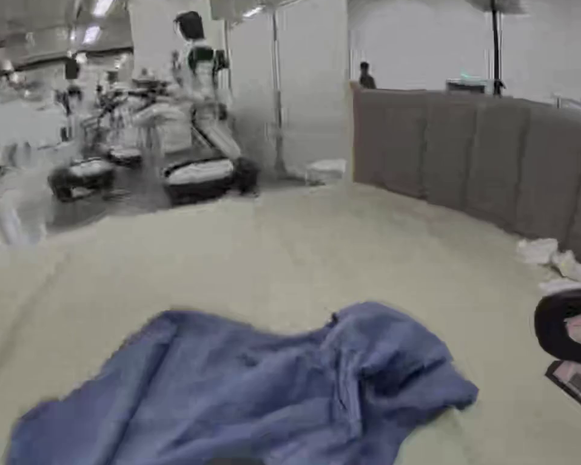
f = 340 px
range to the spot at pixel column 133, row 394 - 275 mm
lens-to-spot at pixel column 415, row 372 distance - 295 mm
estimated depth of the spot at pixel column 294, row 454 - 214 mm
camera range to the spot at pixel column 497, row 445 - 253 mm
